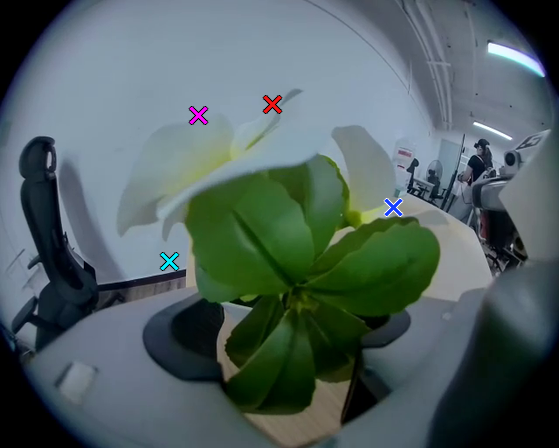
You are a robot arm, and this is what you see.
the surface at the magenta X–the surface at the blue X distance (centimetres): 89.4
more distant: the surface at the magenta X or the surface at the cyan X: surface at the cyan X
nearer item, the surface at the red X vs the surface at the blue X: surface at the blue X
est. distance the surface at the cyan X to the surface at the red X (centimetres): 119.3
